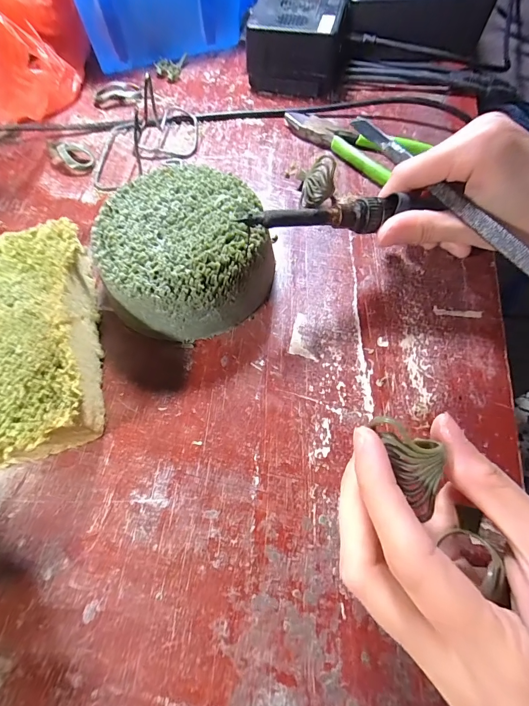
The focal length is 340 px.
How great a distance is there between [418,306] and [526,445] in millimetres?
213

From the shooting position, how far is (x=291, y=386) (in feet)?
0.650

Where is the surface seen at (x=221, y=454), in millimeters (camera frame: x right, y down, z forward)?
(-23, 53, 183)

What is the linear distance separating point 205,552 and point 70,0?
0.444 metres

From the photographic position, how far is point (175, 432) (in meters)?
0.188

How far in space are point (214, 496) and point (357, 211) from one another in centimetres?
16.9

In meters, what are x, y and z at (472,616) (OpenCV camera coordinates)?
(0.058, 0.074, 0.102)

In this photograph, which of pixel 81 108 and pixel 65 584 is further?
pixel 81 108

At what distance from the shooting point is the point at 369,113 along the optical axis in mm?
299

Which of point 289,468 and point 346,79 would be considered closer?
point 289,468

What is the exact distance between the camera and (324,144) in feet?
0.917

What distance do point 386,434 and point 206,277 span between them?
11.5cm

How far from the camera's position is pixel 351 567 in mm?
125

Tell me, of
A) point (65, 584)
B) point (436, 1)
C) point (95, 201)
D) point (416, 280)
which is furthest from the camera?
point (436, 1)

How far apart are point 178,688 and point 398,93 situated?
44.4 cm

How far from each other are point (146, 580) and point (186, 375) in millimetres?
100

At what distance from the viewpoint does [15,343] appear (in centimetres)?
16.1

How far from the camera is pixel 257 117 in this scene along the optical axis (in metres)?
0.298

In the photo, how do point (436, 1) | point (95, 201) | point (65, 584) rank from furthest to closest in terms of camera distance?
point (436, 1) > point (95, 201) > point (65, 584)

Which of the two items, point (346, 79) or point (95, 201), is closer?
point (95, 201)

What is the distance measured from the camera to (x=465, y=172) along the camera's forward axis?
17.6 centimetres

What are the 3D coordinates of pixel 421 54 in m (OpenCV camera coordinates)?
(0.146, -0.278, 0.313)

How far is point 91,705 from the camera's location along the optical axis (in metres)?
0.143
